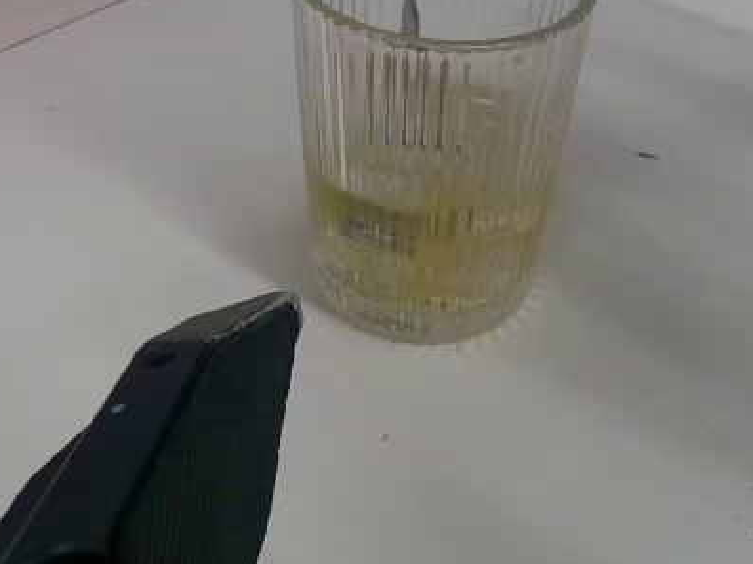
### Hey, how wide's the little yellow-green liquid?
about 0.060 metres

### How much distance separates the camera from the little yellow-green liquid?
about 0.179 metres

